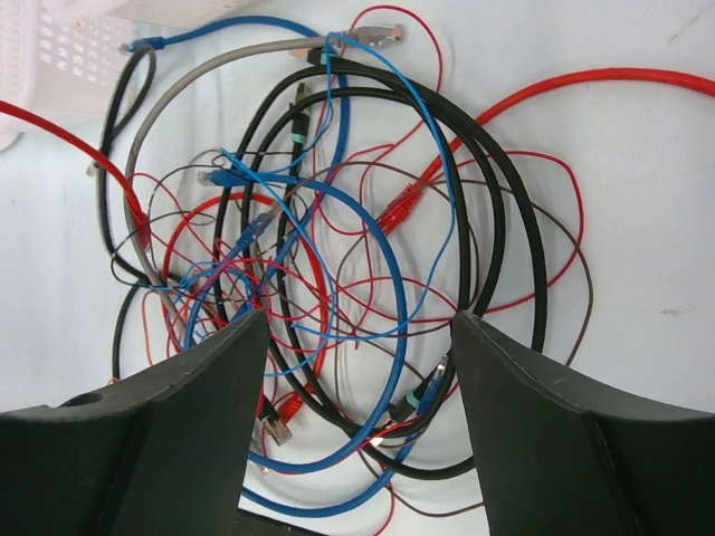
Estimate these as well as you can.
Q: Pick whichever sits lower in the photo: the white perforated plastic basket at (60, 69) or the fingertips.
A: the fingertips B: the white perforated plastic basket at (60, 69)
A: A
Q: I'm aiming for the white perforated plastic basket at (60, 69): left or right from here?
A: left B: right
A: A
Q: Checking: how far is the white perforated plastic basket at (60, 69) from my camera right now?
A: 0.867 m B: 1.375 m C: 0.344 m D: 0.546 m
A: C
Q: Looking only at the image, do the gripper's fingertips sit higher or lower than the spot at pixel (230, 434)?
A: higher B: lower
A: A
